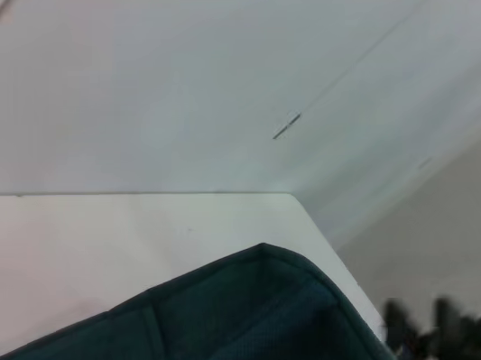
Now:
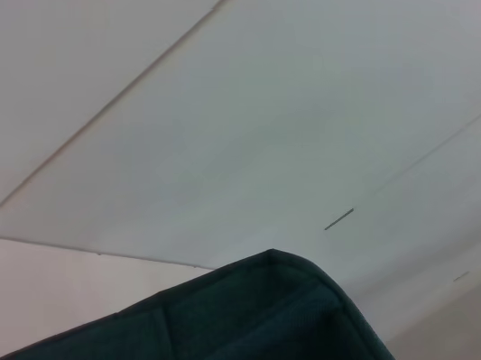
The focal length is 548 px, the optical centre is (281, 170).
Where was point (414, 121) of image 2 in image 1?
[350, 16]
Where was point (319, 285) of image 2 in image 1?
moved
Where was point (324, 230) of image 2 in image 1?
[272, 140]
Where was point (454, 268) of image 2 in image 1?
[415, 158]
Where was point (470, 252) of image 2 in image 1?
[429, 141]
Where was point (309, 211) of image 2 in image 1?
[251, 123]
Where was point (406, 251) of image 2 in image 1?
[363, 149]
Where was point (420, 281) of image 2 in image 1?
[381, 175]
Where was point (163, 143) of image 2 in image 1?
[60, 70]
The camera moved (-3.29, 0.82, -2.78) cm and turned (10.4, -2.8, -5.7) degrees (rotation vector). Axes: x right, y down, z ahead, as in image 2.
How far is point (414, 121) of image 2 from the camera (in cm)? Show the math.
Same point in image 1: (350, 16)
Lens distortion: small
Corrected for the turn = (350, 16) rotated by (-10.4, 2.8, 5.7) degrees = (385, 127)
Parallax in x = 385 - 414 = -29 px
Pixels from centre = 385 - 281 = 104 px
Depth = (focal length × move right - pixels from centre × move ahead) / parallax = (548 × (-3.29) - 104 × (-2.78)) / (-29) = (-1802.92 - (-289.12)) / (-29) = -1513.8 / (-29) = 52.2 cm
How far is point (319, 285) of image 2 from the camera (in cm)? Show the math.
Same point in image 1: it moved, so can't triangulate
Depth ≈ 28.4 cm
